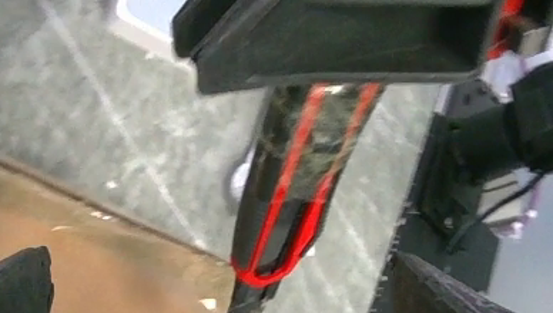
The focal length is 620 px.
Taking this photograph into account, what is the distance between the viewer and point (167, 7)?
1.373 feet

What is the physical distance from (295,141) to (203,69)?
0.047m

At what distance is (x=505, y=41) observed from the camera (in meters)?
0.181

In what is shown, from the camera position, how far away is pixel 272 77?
0.171m

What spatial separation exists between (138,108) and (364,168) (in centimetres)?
20.9

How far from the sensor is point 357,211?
1.662 feet

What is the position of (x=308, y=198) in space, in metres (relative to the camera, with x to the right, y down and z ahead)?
(0.011, 0.015, 0.218)

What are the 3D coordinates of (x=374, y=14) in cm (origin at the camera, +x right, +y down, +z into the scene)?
(2.6, -3.8, 17.2)

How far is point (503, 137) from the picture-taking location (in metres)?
0.558

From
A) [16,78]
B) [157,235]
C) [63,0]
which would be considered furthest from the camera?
[63,0]

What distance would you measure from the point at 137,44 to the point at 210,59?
0.896 ft

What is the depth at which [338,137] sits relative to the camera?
0.665ft

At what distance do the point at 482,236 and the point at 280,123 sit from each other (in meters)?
0.455

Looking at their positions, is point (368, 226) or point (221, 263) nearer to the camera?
point (221, 263)

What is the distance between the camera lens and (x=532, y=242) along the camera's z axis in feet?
2.146

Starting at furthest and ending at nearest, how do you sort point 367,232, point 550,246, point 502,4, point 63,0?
point 550,246, point 367,232, point 63,0, point 502,4

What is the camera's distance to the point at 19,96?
35.8cm

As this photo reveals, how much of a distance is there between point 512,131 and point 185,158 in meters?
0.301

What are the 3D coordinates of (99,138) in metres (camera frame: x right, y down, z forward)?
(-0.111, -0.011, 0.381)

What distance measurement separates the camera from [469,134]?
584mm

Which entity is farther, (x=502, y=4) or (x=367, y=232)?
(x=367, y=232)

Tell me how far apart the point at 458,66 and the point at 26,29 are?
11.31 inches

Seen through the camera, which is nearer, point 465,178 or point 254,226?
point 254,226
